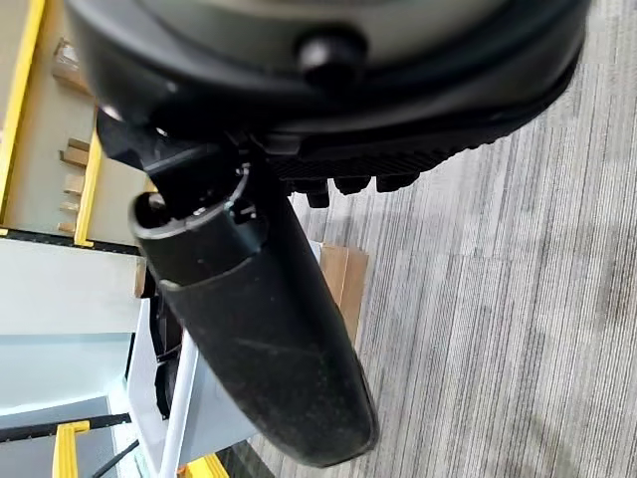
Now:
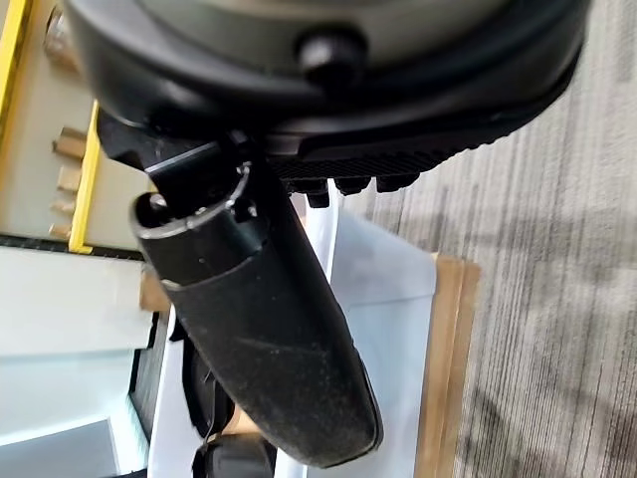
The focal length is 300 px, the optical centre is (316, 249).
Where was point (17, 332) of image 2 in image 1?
[27, 316]
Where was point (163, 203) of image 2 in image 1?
on the gripper
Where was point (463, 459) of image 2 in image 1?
hidden
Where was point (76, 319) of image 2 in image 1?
[79, 305]
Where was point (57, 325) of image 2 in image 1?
[62, 310]
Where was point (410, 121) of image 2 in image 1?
on the gripper
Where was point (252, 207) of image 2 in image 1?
on the gripper
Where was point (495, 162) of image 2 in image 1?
hidden
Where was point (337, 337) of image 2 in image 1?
on the gripper
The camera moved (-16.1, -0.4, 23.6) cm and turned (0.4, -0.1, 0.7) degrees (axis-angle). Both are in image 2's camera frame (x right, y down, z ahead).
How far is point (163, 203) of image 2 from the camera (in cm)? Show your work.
Same point in image 1: it moves with the camera, so can't triangulate
Depth ≈ 7.0 cm
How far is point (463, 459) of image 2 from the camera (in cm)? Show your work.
Same point in image 1: hidden, so can't triangulate
Depth ≈ 57.4 cm
